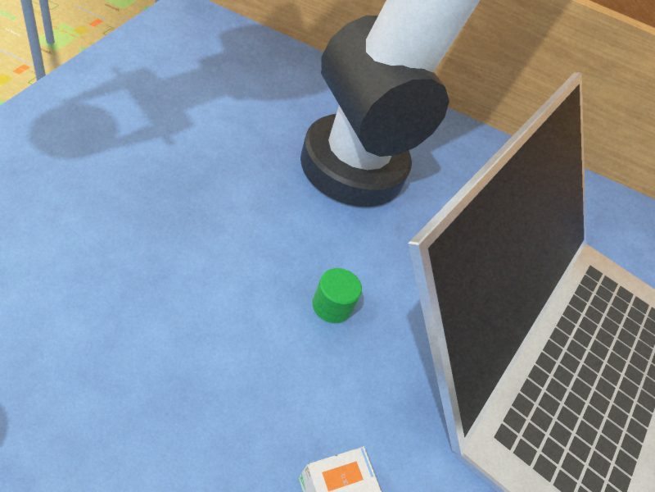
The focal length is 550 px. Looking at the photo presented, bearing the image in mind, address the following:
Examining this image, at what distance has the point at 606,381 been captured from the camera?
519mm

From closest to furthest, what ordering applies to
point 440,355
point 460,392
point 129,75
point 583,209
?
1. point 440,355
2. point 460,392
3. point 583,209
4. point 129,75

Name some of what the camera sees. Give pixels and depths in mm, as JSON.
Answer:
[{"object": "laptop", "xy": [538, 322], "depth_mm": 545}, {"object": "cylinder", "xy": [336, 295], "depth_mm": 480}]

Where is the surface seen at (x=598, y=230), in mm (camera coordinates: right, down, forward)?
(337, -19, 678)

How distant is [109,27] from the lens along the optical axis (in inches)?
83.67

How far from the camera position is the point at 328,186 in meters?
0.590

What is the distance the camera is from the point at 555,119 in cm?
50.3

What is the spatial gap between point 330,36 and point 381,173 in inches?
10.93

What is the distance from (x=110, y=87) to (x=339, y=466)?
1.615 ft

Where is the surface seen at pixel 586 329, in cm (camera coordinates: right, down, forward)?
(26.3, 8.4, 55.5)

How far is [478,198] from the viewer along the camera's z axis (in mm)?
401

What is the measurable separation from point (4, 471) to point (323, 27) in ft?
2.086

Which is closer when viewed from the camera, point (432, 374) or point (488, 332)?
point (488, 332)

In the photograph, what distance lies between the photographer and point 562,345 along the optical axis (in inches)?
21.02

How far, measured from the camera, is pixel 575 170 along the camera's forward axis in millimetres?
571

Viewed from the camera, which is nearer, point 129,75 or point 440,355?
point 440,355

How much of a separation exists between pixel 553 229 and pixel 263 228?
0.290 m

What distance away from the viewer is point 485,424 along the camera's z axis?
1.518ft
